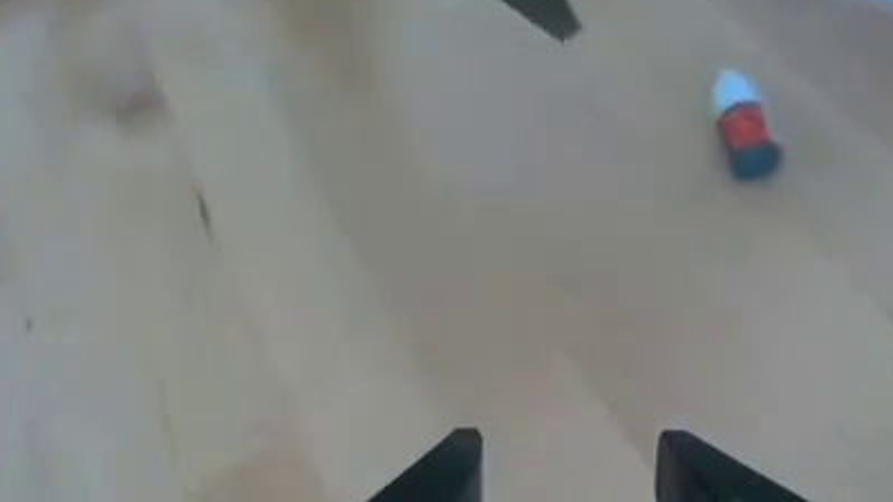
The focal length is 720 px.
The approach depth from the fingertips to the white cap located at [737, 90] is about 0.203 m.
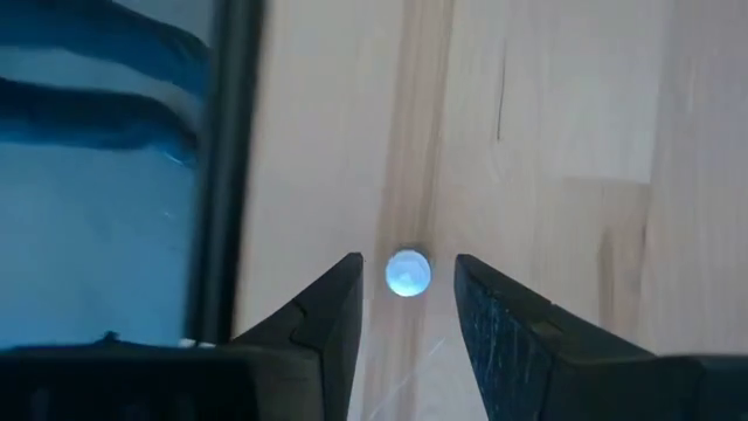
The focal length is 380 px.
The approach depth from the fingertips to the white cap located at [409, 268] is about 0.035 m.
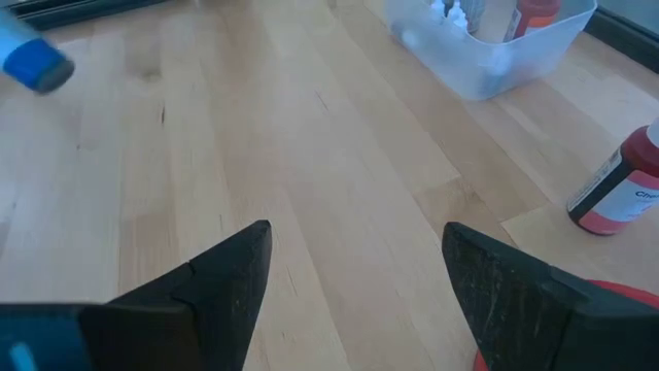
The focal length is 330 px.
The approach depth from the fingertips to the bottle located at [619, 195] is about 0.094 m.
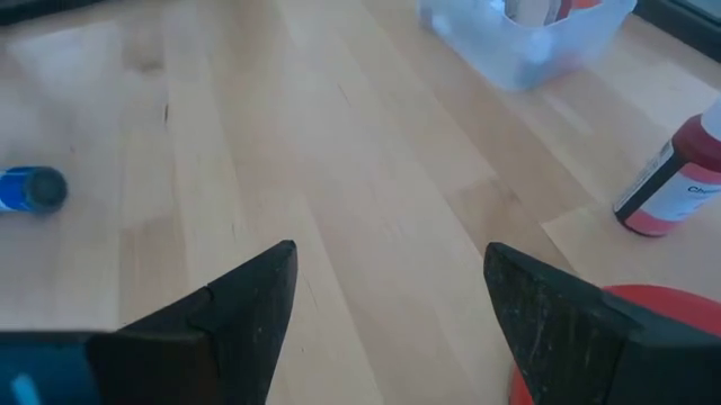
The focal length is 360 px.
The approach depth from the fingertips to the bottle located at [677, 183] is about 0.094 m.
